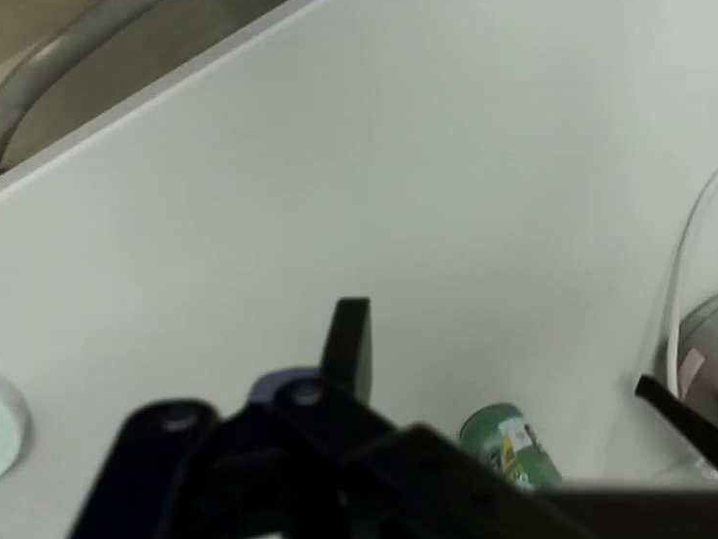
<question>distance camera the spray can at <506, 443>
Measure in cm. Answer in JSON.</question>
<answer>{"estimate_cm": 62.0}</answer>
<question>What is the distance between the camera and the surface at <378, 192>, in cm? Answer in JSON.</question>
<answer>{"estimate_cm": 50.2}</answer>
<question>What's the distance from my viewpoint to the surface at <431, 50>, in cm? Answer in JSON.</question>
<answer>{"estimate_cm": 45.5}</answer>
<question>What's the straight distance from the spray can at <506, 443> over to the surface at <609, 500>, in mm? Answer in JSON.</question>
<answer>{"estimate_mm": 550}</answer>
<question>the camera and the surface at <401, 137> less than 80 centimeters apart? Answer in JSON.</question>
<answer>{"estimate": true}</answer>
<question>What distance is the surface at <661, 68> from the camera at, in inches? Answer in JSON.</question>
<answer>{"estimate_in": 19.9}</answer>
